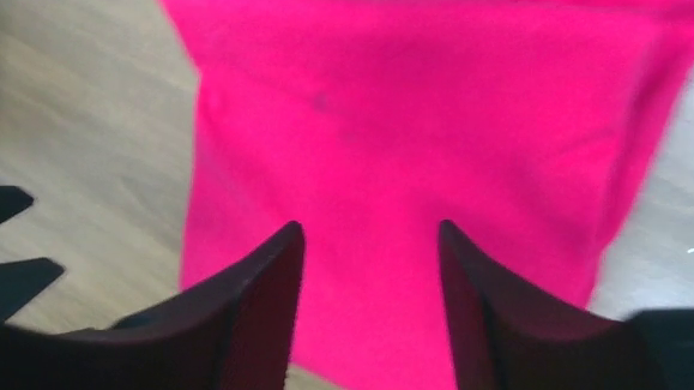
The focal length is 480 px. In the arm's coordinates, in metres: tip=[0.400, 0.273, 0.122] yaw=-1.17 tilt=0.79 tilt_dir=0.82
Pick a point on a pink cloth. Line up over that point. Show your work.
Pink cloth: at (390, 94)
Going straight down, the gripper lands at: (438, 185)
Gap right in the image ≈ -0.020 m
Gap up in the image ≈ 0.042 m
Image right, in the arm's axes = (cos(yaw), sin(yaw)) = (cos(-1.17), sin(-1.17)) = (0.390, -0.921)
Image up, in the arm's axes = (-sin(yaw), cos(yaw)) = (0.921, 0.390)
Move = gap right × image right + gap up × image up = -0.020 × (0.390, -0.921) + 0.042 × (0.921, 0.390) = (0.031, 0.035) m
New position = tip + move = (0.400, 0.273) + (0.031, 0.035) = (0.431, 0.308) m
Length of the move = √(0.031² + 0.035²) = 0.047 m
Lined up already (within 0.02 m)? 0.047 ≥ 0.02, so no
